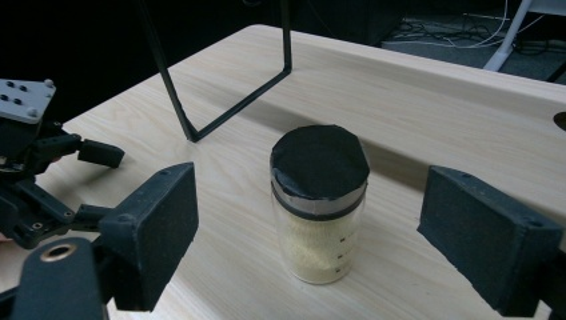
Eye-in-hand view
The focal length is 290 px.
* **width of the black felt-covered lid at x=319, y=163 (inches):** 2.0
